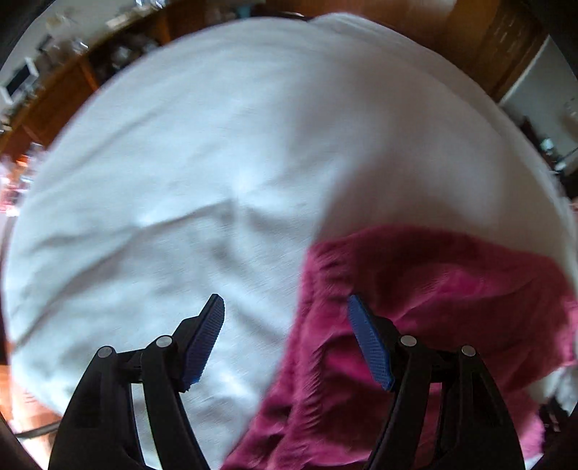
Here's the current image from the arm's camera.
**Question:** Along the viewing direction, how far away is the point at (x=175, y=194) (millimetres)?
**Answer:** 183 mm

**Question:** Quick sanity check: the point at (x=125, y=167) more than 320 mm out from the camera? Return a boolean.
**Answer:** false

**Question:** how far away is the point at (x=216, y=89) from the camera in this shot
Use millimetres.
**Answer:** 194 mm

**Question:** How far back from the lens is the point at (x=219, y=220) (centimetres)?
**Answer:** 18.3 cm

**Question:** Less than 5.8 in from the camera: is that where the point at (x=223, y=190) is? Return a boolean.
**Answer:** false

